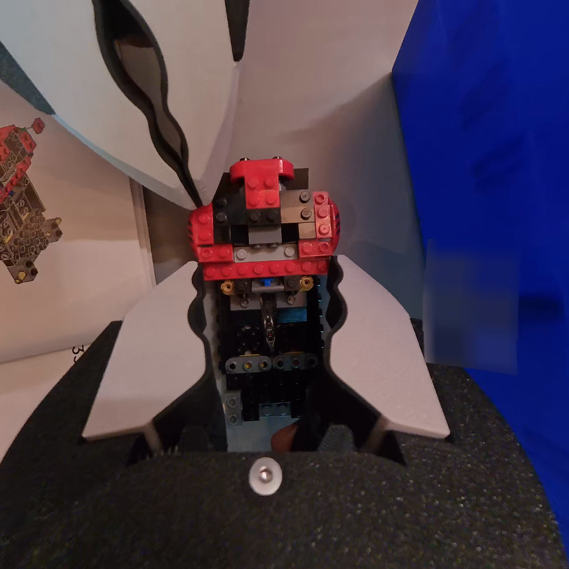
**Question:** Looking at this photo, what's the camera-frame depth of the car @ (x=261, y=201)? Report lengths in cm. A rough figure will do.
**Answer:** 13 cm

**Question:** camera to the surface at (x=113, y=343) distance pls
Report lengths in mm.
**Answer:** 79 mm

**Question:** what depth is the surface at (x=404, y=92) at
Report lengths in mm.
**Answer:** 149 mm

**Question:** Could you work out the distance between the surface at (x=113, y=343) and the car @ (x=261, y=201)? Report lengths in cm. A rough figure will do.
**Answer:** 9 cm

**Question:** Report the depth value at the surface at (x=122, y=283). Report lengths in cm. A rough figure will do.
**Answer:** 13 cm

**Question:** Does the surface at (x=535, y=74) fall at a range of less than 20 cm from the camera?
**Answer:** yes

